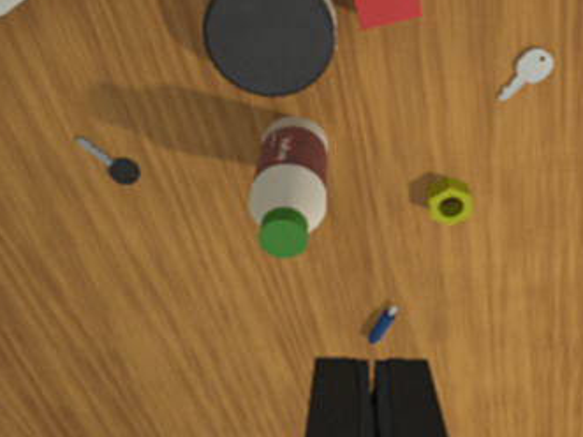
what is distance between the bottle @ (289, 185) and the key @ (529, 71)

189 mm

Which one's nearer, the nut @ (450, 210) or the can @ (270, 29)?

the can

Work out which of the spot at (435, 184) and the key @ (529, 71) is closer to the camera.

the key @ (529, 71)

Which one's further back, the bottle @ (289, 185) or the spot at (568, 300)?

the spot at (568, 300)

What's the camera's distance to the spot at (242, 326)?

573 mm

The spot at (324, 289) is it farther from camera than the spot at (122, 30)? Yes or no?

yes

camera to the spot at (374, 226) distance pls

491 mm

